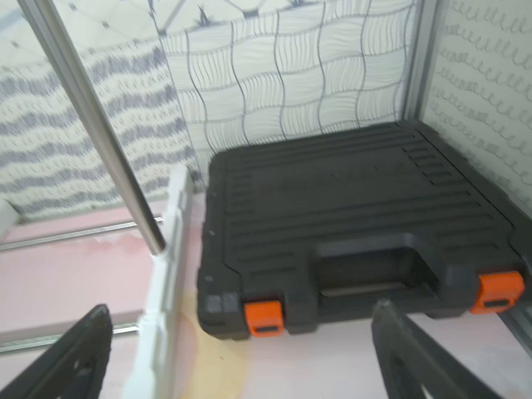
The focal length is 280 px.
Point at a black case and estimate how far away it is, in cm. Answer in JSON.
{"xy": [348, 219], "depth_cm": 32.8}
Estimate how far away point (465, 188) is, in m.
0.332
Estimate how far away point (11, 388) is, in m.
0.062
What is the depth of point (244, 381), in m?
0.286
